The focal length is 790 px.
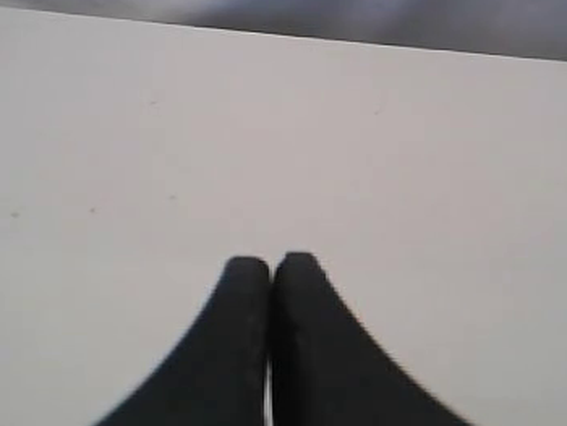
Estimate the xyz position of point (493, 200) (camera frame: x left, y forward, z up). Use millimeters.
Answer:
(-131, 506, 9)

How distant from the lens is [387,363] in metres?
0.09

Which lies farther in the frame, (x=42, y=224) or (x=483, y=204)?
(x=483, y=204)

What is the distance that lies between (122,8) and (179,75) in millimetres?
275

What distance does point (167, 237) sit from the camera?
44.9 cm

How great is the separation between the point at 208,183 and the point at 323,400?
42.1 cm

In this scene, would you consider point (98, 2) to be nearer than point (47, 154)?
No

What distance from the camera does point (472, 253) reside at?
1.507ft

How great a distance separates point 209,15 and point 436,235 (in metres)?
0.47

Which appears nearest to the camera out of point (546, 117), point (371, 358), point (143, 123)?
point (371, 358)

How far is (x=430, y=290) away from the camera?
1.413 ft

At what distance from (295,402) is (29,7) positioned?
84.8cm

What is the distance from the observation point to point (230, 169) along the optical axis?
510mm

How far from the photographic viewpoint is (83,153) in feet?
1.68

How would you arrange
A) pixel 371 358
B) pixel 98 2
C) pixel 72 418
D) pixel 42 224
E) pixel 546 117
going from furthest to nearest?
pixel 98 2 > pixel 546 117 > pixel 42 224 > pixel 72 418 > pixel 371 358

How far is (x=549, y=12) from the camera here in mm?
858

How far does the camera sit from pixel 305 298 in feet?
0.33

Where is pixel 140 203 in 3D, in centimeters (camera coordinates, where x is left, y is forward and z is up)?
(8.5, 47.1, 0.6)

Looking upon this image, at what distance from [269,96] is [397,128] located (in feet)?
0.33

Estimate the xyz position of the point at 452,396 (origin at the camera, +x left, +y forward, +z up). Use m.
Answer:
(-0.076, 0.374, -0.082)

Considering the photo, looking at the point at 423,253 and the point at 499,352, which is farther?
the point at 423,253

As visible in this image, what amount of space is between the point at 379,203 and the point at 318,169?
50 mm

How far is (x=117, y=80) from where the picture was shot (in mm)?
596
